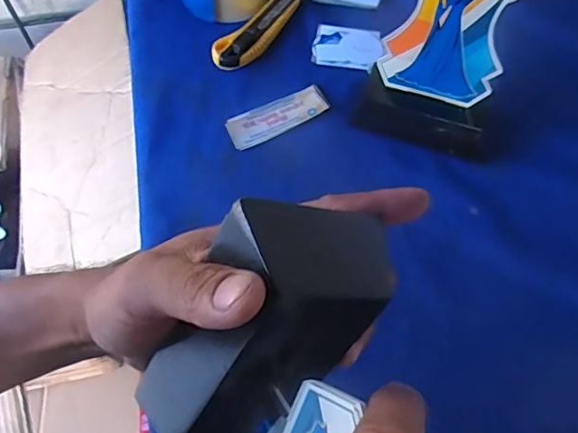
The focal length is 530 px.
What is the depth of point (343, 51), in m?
0.570
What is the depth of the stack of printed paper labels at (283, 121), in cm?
53.6
